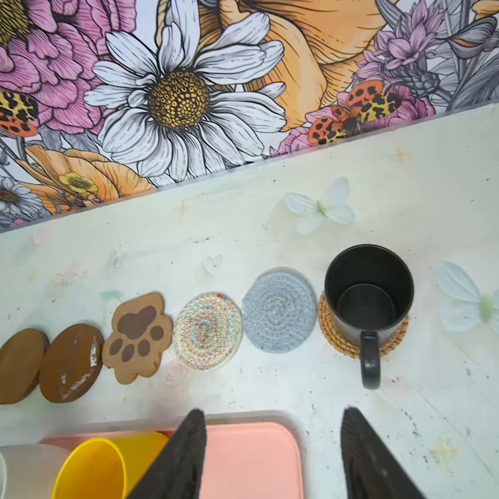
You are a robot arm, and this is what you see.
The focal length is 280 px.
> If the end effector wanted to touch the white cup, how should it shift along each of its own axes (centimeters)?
Left: 26.0 cm, then down: 21.3 cm, then forward: 10.4 cm
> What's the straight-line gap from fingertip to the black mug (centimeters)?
~26.6 cm
